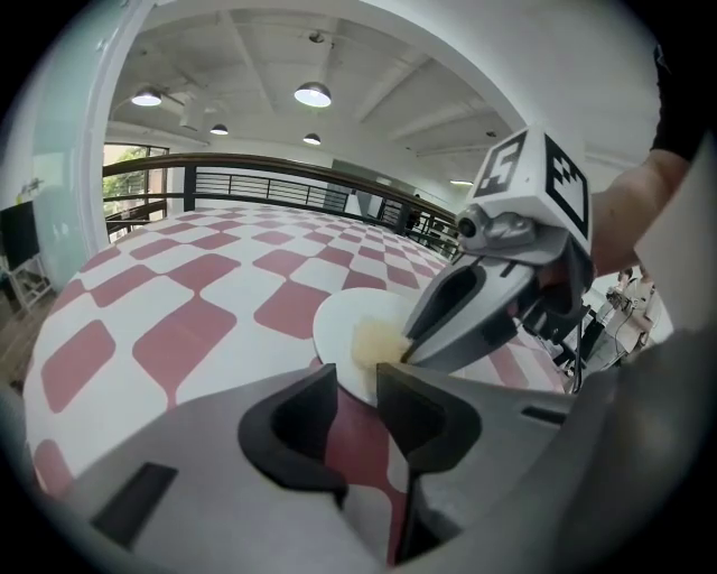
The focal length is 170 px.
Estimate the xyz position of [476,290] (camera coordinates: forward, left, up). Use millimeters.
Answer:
(97, -78, -4)

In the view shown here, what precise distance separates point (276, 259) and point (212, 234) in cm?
16.7

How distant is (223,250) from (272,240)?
4.03 inches

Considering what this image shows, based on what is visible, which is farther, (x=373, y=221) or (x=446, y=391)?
(x=373, y=221)

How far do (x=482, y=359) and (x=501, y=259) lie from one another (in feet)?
0.448

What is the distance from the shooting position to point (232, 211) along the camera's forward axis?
0.444m

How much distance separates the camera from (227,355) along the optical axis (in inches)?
3.98

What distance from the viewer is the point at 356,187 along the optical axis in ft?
3.026

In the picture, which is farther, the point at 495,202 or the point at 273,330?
the point at 273,330

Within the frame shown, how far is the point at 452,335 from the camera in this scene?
8.9cm

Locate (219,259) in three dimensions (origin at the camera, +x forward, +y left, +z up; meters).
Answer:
(0.200, 0.197, 0.036)

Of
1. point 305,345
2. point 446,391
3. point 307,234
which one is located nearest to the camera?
point 446,391

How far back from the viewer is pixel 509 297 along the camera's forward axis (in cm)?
7.4

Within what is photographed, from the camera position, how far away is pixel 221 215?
378 mm

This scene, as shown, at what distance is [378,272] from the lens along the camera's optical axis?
0.309m

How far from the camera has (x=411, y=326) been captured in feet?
0.428

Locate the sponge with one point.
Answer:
(375, 343)

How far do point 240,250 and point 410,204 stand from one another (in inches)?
42.72
